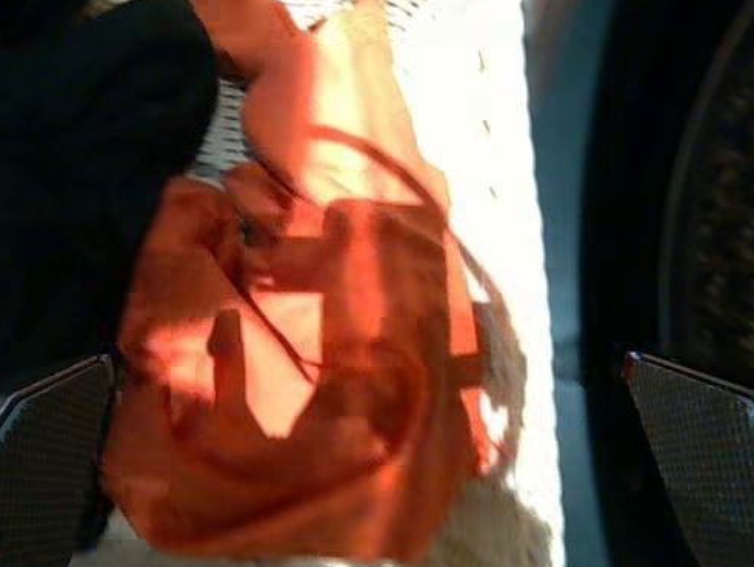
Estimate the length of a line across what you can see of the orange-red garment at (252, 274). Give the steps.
Physical size: about 13.0 cm
Edge pixels: (136, 272), (463, 280)
Apparent size = sqrt((463 - 136)^2 + (280 - 272)^2) = 327 px
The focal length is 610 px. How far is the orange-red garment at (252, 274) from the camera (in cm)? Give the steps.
Depth = focal length * physical size / apparent size = 610 * 13.0 / 327 = 24.3 cm
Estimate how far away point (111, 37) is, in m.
0.222
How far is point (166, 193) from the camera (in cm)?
23.9
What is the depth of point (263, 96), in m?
0.240
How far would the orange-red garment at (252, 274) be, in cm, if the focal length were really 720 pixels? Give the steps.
Depth = focal length * physical size / apparent size = 720 * 13.0 / 327 = 28.6 cm
